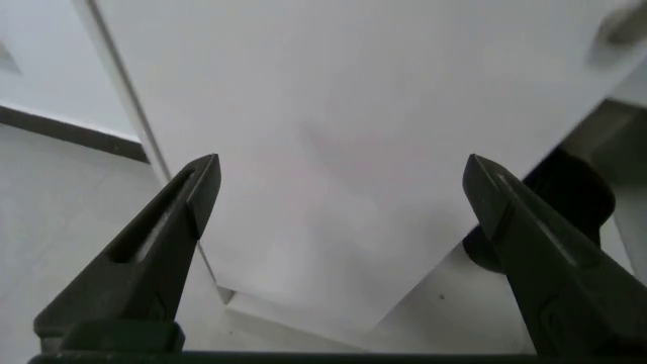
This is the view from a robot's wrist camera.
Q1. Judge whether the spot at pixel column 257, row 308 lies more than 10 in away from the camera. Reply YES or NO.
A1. YES

